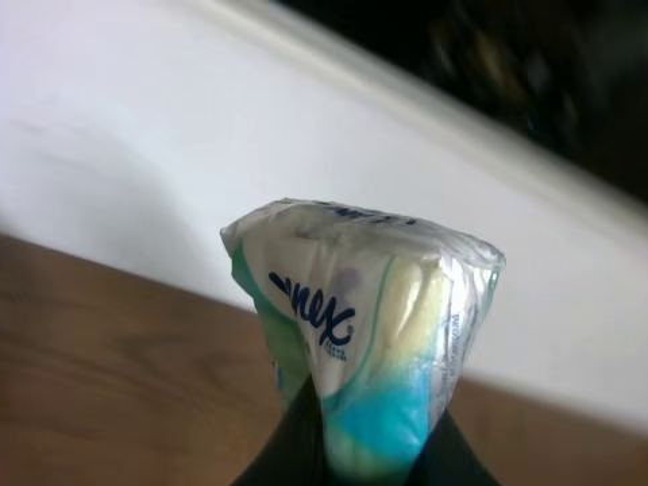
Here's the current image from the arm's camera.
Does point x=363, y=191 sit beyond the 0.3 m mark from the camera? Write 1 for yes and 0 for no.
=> 1
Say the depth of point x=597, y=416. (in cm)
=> around 82 cm
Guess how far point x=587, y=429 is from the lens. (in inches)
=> around 31 in
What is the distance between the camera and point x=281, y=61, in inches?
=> around 15 in
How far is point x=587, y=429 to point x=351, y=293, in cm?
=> around 94 cm
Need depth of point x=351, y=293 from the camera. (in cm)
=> around 7 cm
